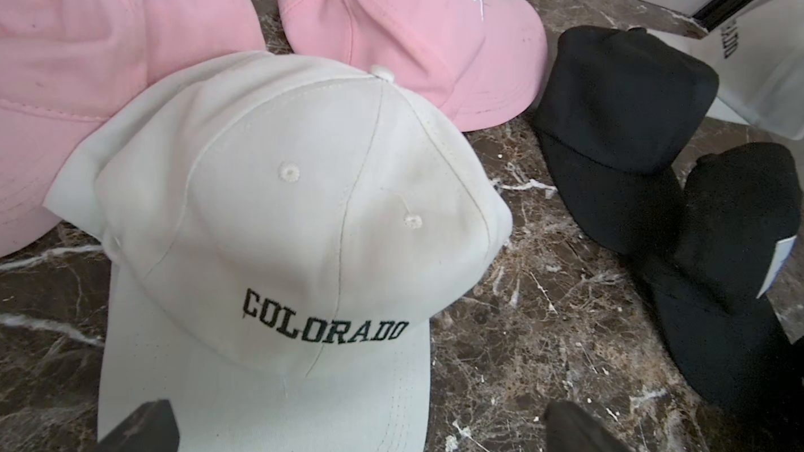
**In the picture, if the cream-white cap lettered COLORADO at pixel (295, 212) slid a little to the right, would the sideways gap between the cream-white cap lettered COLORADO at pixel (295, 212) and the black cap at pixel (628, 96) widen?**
no

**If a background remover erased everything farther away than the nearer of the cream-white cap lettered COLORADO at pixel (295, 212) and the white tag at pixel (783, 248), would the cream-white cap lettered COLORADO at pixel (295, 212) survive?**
yes

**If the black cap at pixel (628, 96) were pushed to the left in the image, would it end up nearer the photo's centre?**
yes

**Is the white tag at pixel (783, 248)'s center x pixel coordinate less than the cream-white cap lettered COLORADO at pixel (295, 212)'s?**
no

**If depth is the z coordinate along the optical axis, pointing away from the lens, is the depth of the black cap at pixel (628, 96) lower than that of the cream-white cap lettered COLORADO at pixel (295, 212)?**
no

